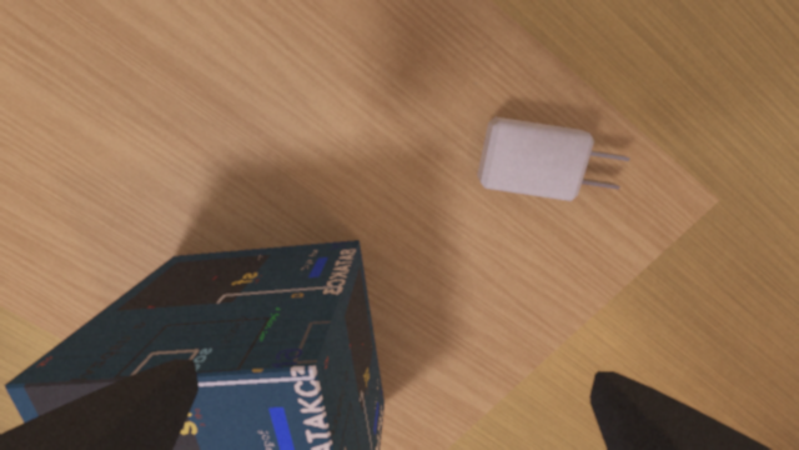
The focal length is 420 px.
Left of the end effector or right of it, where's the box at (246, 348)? Left.
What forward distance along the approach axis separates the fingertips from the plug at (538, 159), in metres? ~0.087 m.
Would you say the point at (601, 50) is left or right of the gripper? Right.
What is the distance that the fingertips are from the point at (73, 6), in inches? ~8.0 in.
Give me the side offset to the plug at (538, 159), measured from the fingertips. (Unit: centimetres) 5.9 cm right.
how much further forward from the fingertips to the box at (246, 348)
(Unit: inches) ~0.9 in.
